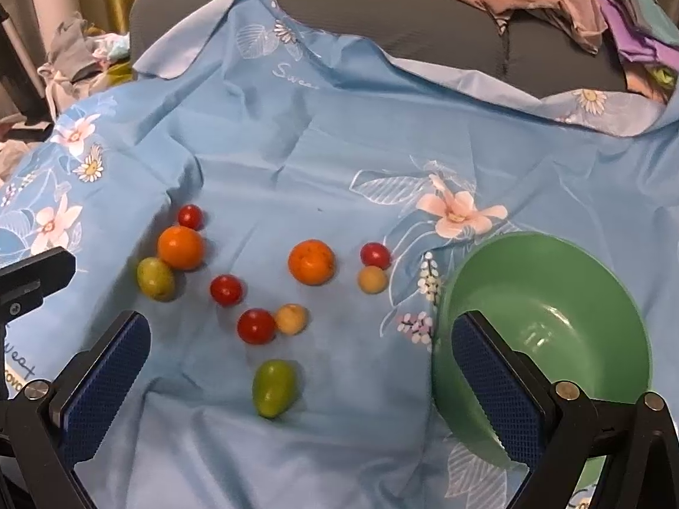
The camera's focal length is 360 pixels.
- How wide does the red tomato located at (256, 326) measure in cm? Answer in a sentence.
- To grasp the red tomato located at (256, 326), the gripper must open about 3.2 cm.
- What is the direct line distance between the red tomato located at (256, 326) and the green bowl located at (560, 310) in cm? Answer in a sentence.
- The red tomato located at (256, 326) and the green bowl located at (560, 310) are 28.7 cm apart.
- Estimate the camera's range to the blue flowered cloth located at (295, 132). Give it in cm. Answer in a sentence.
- The camera sees the blue flowered cloth located at (295, 132) at a depth of 47.8 cm.
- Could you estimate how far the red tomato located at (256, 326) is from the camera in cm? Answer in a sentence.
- The distance from the camera to the red tomato located at (256, 326) is 27.8 cm.
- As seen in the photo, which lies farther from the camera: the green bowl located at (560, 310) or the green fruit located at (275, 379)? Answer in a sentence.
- Of the green bowl located at (560, 310) and the green fruit located at (275, 379), the one with the larger depth is the green bowl.
